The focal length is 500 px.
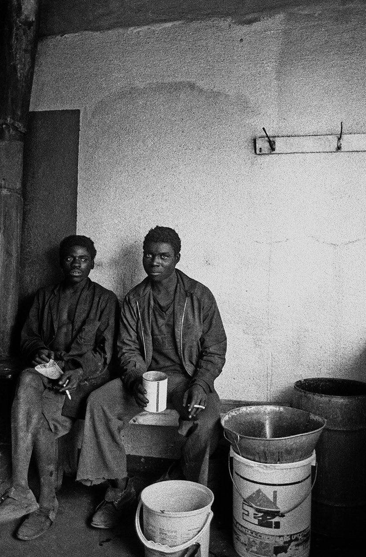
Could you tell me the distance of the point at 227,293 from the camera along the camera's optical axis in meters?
3.73

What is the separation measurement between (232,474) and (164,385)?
0.63 metres

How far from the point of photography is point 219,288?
3743mm

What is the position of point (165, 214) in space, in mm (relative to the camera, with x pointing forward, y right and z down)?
(3813, -133, -485)

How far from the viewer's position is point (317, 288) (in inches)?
141

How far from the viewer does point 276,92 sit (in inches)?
144

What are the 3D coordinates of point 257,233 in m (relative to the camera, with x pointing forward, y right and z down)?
(3.67, 0.54, -0.33)

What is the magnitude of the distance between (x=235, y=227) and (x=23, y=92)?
191 cm

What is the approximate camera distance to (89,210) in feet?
12.9

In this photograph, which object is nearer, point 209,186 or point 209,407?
point 209,407

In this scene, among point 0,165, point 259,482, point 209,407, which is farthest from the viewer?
point 0,165

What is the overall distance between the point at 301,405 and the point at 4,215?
2499mm

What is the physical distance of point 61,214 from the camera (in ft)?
13.1

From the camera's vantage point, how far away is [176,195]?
149 inches

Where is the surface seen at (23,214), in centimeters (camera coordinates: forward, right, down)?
(405, -129, -52)

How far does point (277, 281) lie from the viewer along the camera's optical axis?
3.64 m

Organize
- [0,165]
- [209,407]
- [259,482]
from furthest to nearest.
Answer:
[0,165]
[209,407]
[259,482]

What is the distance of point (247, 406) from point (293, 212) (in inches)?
55.6

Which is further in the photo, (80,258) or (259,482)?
(80,258)

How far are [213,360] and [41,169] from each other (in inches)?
81.6

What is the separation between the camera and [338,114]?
356 cm

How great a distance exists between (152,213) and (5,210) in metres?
1.10

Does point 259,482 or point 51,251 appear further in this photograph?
point 51,251
